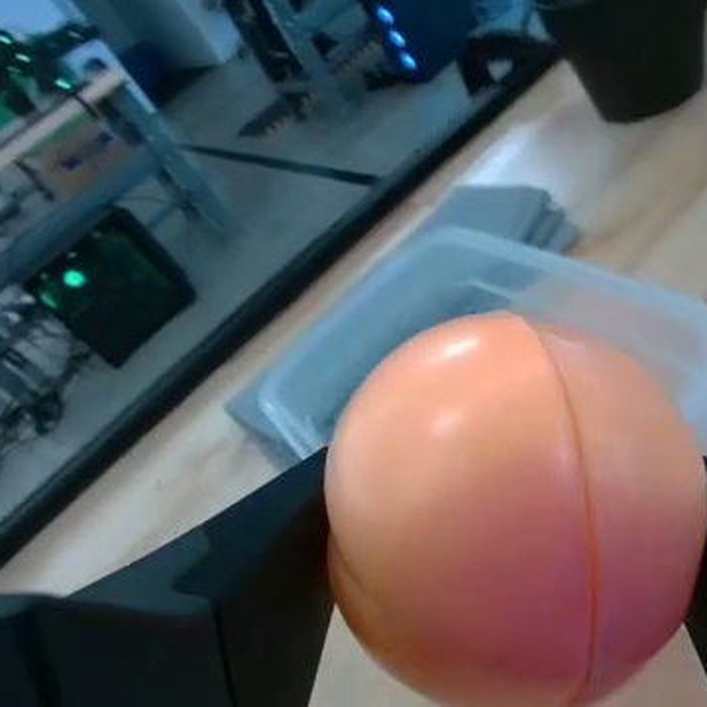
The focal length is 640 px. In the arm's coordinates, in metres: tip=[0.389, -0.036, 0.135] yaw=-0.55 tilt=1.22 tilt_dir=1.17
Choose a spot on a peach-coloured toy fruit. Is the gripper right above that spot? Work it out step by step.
Peach-coloured toy fruit: pixel (517, 484)
Where the gripper would land: (492, 472)
Error right in the image: about 0.010 m
Error up in the image: about -0.024 m
Image right, in the arm's axes = (cos(yaw), sin(yaw)) = (cos(-0.55), sin(-0.55)) = (0.853, -0.523)
Image up, in the arm's axes = (-sin(yaw), cos(yaw)) = (0.523, 0.853)
Move = error right * image right + error up * image up = 0.010 * (0.853, -0.523) + (-0.024) * (0.523, 0.853) = (-0.004, -0.026) m
Goal = tip + move = (0.389, -0.036) + (-0.004, -0.026) = (0.385, -0.062) m
Length of the move = sqrt((-0.004)^2 + (-0.026)^2) = 0.026 m
Lined up (within 0.02 m)? 0.026 >= 0.02, so no
